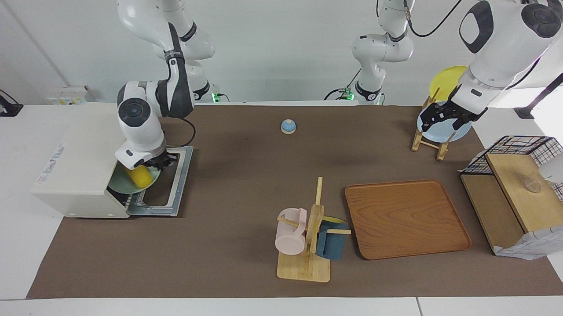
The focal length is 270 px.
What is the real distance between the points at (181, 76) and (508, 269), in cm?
113.4
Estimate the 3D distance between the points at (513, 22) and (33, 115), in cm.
164.4
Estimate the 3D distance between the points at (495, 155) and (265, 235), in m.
0.814
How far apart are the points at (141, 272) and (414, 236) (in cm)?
87.1
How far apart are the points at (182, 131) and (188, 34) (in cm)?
38.1
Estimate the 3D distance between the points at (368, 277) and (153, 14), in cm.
94.9
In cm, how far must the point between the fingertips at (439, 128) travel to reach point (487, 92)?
21.2
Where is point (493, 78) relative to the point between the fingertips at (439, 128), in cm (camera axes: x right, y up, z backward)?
-2.0, 7.7, 22.3
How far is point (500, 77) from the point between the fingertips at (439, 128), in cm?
24.4
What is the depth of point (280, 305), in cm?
77.2
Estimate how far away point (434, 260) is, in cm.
85.3
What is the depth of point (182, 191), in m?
0.946
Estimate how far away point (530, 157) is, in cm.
90.3
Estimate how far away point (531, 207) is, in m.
0.793
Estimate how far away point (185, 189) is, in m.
0.977
